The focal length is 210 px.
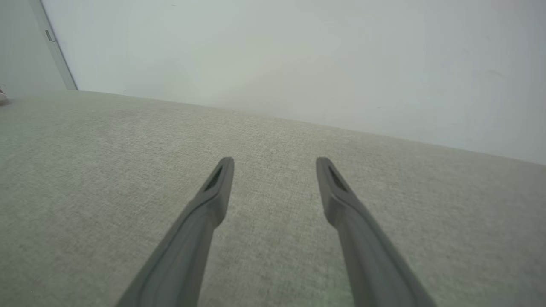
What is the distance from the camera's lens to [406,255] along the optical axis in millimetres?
113

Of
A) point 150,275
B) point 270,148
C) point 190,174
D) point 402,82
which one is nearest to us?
point 150,275

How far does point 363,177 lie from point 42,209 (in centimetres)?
23.8

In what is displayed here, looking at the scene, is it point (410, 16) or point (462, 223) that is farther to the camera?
point (410, 16)

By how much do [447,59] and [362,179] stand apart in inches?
13.56

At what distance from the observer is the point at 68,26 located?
2.085 feet

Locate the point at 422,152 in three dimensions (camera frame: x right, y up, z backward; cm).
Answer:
(16.4, -0.1, -22.4)

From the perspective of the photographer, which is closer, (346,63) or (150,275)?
(150,275)

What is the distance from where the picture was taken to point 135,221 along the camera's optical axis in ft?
0.418

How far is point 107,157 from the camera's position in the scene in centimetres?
18.8

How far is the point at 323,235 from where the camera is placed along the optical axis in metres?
0.123

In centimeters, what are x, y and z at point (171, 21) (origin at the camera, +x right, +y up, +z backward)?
(-24.6, 31.9, -49.9)

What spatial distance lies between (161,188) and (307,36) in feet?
1.292

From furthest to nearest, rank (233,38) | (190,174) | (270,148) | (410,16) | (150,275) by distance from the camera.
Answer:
(233,38) → (410,16) → (270,148) → (190,174) → (150,275)

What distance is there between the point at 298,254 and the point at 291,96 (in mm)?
411

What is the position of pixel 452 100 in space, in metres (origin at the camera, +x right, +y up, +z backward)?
(0.335, 0.094, -0.374)

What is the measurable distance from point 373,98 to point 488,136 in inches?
8.82

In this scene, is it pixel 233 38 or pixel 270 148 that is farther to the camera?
pixel 233 38

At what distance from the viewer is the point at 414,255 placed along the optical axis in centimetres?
11.3

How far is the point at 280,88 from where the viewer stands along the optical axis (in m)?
0.480

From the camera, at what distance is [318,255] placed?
0.368ft

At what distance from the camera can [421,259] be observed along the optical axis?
112 mm

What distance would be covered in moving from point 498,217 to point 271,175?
0.551 feet
